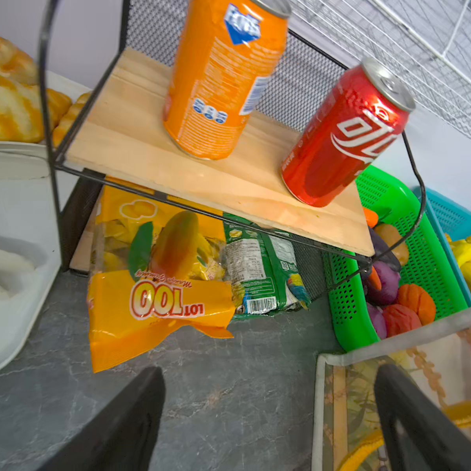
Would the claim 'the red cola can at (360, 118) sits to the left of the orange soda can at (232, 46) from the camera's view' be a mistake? Yes
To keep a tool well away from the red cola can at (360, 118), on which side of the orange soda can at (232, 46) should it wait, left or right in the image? Left
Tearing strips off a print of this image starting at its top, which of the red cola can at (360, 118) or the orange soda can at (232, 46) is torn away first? The orange soda can
